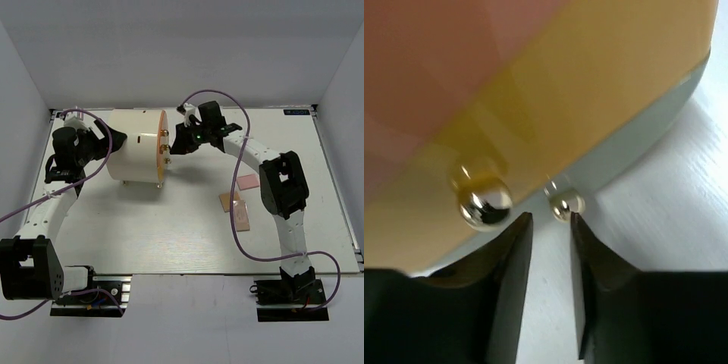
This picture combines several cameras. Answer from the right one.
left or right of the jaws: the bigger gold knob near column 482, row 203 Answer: left
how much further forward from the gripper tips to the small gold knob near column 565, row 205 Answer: approximately 0.031 m
